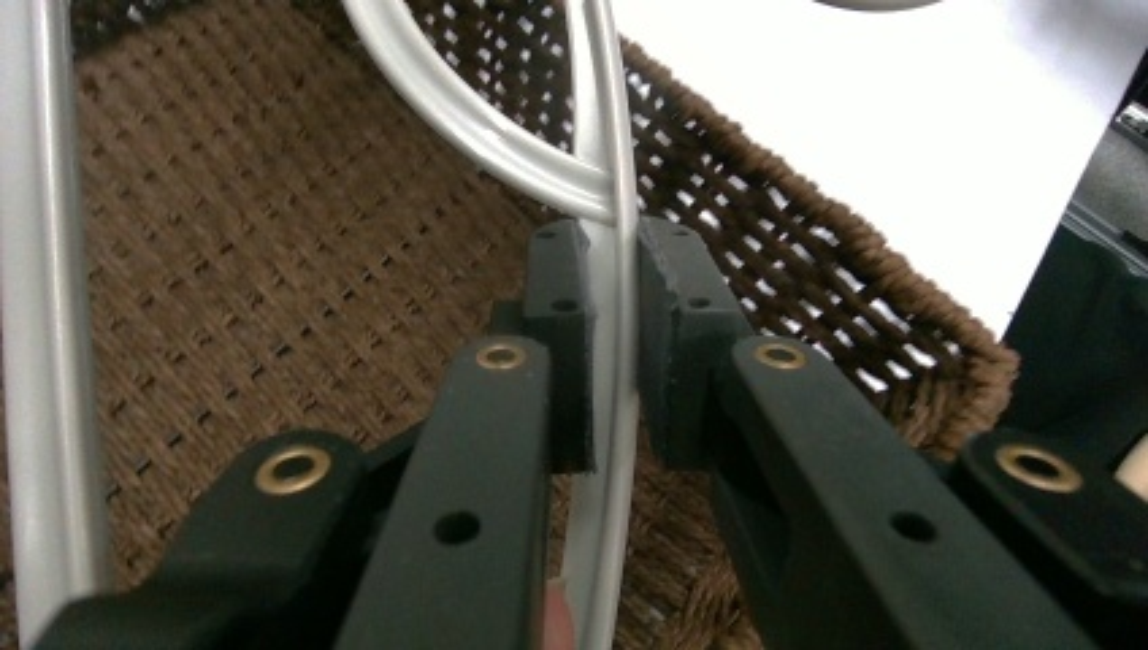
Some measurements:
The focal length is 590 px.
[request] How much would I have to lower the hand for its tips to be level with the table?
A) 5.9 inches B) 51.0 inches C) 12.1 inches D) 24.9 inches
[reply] A
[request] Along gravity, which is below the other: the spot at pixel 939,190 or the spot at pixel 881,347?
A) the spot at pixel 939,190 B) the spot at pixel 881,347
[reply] A
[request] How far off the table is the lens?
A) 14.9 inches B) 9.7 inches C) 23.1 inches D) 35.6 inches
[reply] B
